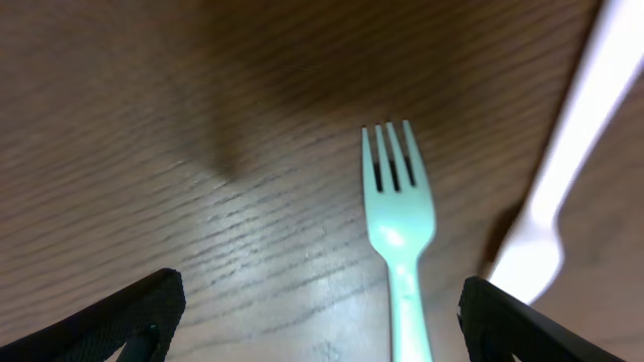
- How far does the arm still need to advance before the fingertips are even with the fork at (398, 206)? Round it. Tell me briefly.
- Still 0.04 m.
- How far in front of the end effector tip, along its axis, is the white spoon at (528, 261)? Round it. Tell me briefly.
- That'd be 0.04 m.
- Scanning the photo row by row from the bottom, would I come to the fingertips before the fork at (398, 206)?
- Yes.
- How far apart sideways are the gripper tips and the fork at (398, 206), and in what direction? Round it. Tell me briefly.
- About 0.03 m to the right.
